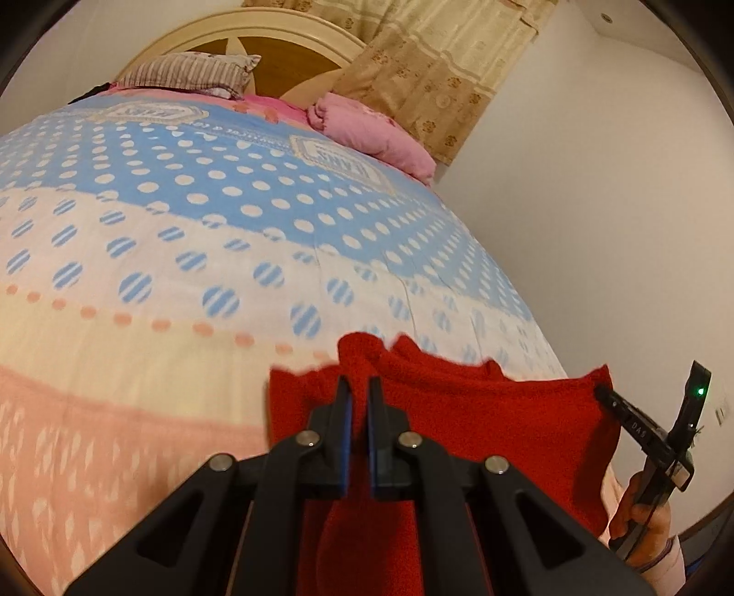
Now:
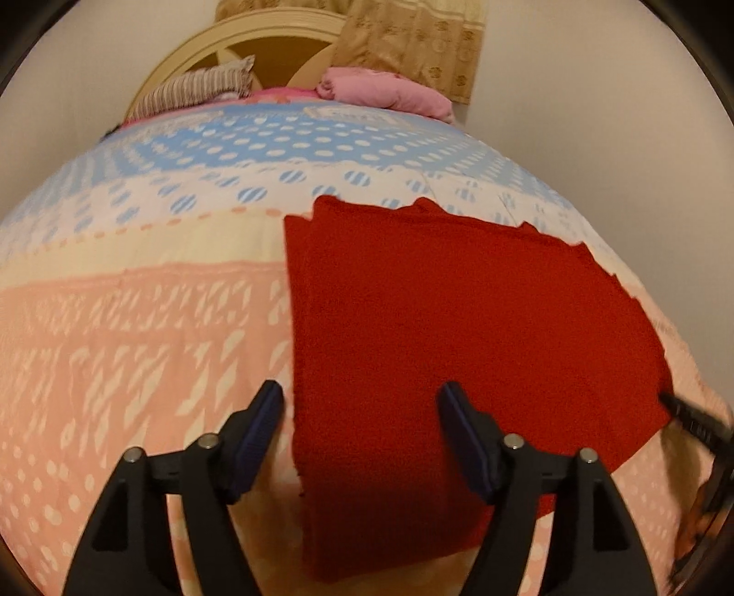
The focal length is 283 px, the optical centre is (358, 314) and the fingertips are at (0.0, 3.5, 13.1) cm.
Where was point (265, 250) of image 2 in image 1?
[235, 408]
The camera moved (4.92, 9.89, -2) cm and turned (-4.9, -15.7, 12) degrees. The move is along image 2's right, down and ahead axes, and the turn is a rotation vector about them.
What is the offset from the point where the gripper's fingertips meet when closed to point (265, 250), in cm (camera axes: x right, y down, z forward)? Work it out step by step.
In image 1: (235, 408)
Lens distortion: too large to triangulate
Depth by eye ~ 18.8 cm
Right of the camera ~ -6.6 cm
Down from the camera ~ -4.5 cm
Offset = (right, down, depth) - fingertips = (-6.6, -4.5, 18.8) - (0.0, 3.5, 13.1) = (-6.6, -8.0, 5.7) cm
Would the fingertips close on that exact spot? no
